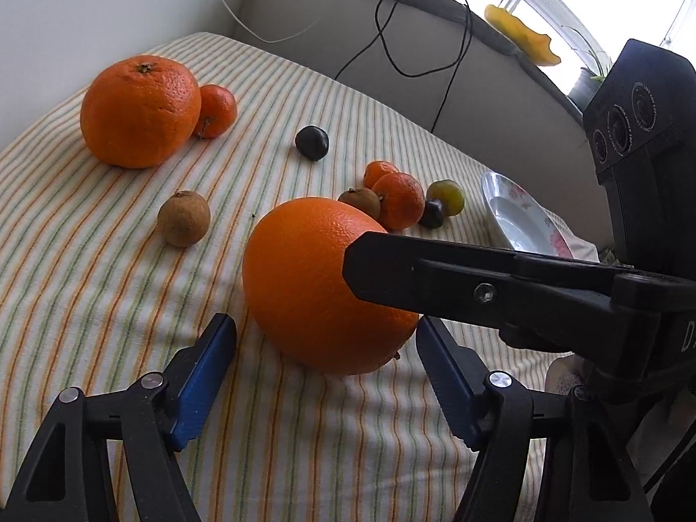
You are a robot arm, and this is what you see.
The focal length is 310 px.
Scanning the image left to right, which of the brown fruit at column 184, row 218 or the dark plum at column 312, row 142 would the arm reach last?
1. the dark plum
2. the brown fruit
1
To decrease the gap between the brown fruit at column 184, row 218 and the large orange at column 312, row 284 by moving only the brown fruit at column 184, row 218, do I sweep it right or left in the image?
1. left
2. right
2
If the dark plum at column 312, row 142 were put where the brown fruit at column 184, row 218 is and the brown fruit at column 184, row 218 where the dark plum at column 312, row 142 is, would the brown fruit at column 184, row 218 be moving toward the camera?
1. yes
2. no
2
